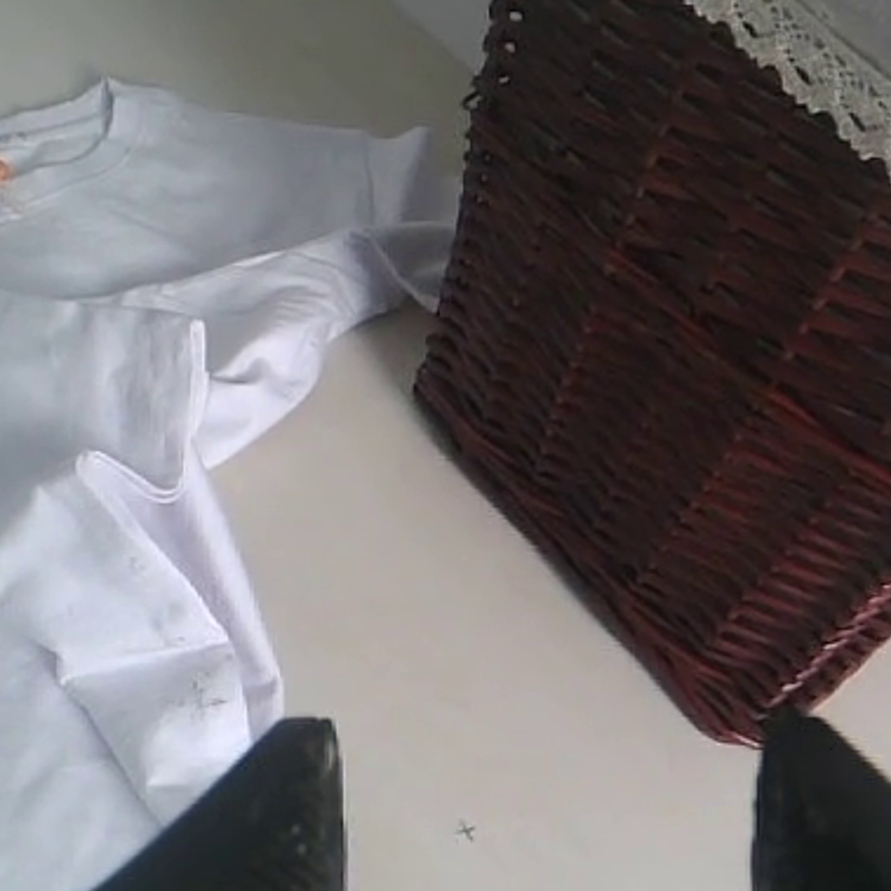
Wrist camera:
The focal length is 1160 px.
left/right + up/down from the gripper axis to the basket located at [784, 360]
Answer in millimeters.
right 92 and down 35

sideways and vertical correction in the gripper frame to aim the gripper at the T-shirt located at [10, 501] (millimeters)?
left 223 and down 109

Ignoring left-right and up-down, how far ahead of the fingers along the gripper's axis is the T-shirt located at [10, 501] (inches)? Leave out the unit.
14.3

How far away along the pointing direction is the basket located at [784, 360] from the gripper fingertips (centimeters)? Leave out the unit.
31.5

